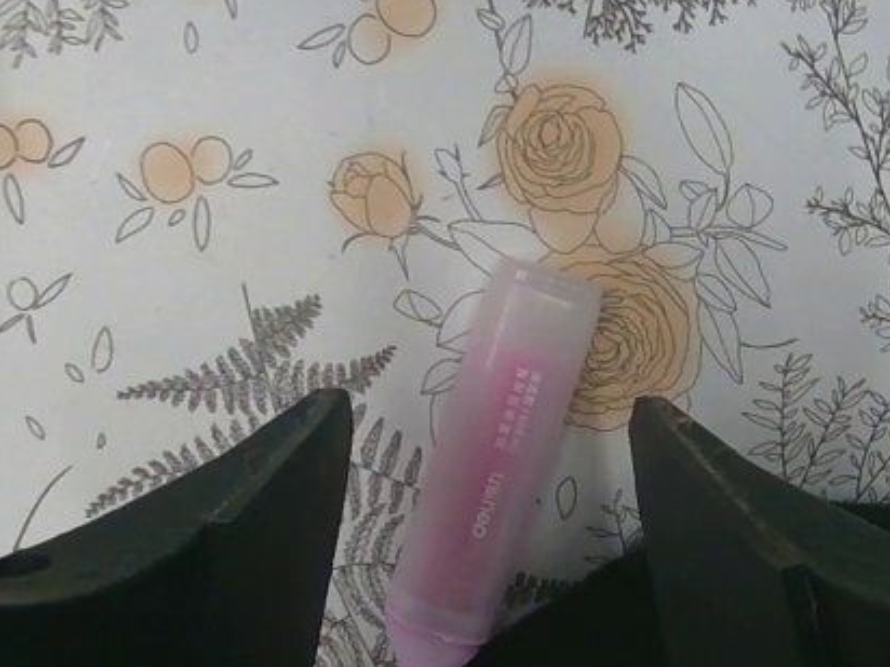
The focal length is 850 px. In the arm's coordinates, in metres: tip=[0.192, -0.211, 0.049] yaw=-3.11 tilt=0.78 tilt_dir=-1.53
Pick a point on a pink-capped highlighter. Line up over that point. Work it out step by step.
Pink-capped highlighter: at (493, 463)
Spot straight below the gripper: (491, 390)
Gap right in the picture ≈ 0.000 m
Gap up in the picture ≈ -0.015 m
Picture right, in the arm's axes = (cos(yaw), sin(yaw)) = (cos(-3.11), sin(-3.11)) = (-1.000, -0.032)
Picture up, in the arm's axes = (-sin(yaw), cos(yaw)) = (0.032, -1.000)
Move = gap right × picture right + gap up × picture up = 0.000 × (-1.000, -0.032) + (-0.015) × (0.032, -1.000) = (0.000, 0.015) m
Target = tip + move = (0.192, -0.211) + (0.000, 0.015) = (0.192, -0.196) m
Distance to move = √(0.000² + 0.015²) = 0.015 m
Already lined up (within 0.02 m)? 0.015 < 0.02, so yes
